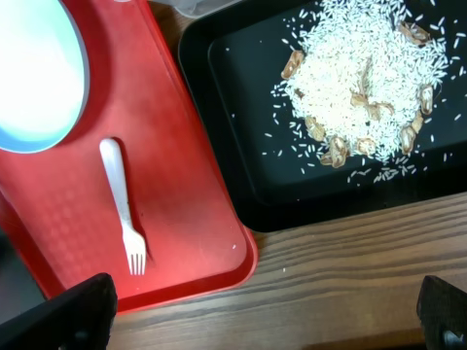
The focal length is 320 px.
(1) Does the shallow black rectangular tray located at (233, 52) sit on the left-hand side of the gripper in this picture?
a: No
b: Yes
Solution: b
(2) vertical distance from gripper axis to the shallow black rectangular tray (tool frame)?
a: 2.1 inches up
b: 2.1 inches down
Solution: a
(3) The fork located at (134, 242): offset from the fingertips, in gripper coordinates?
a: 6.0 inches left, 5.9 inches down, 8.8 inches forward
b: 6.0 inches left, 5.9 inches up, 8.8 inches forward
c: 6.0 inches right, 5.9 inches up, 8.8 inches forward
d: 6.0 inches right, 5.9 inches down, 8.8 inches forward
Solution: a
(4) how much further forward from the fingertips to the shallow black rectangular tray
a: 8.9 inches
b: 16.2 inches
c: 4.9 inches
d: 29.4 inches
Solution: a
